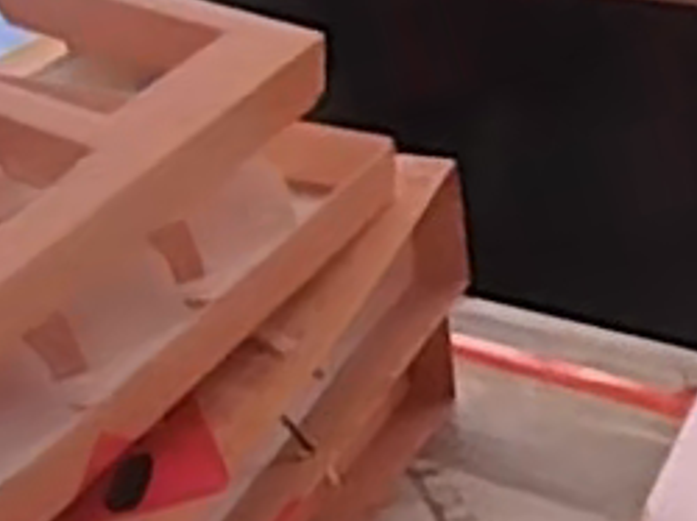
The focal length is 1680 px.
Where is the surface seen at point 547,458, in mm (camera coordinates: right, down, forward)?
(105, 104, 898)

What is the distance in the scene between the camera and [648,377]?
0.935 metres

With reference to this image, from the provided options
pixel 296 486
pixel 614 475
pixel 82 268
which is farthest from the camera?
pixel 614 475

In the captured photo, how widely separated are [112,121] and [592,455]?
33.2 cm

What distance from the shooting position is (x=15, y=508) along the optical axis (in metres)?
0.645

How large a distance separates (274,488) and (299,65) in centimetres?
19.3

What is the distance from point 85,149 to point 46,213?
0.039 meters

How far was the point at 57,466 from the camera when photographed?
26.03 inches

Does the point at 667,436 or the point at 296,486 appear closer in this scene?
the point at 296,486

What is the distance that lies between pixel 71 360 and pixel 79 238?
0.213 ft

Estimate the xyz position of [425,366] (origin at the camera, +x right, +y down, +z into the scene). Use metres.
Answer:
(0.043, 0.059, 0.952)

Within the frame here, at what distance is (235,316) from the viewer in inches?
29.24

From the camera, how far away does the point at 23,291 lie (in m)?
0.677

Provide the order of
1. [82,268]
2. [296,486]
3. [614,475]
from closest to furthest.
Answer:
1. [82,268]
2. [296,486]
3. [614,475]

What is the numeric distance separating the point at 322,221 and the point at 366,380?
0.302 ft

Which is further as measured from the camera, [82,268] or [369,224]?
[369,224]

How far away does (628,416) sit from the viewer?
2.981 ft

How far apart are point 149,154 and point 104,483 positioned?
0.137 meters

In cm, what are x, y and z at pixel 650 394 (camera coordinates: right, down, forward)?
(16.5, 7.2, 92.1)

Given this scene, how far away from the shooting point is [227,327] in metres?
0.742

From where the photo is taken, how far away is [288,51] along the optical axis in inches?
29.73

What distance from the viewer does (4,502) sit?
0.645 m
